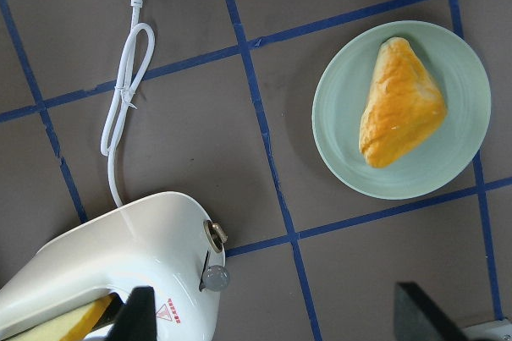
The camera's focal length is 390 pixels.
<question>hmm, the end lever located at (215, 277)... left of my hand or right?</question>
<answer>left</answer>
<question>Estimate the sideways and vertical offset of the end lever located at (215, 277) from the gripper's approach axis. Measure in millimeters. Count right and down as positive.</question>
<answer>[-37, 73]</answer>
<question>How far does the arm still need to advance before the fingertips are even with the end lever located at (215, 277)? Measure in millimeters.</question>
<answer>184</answer>
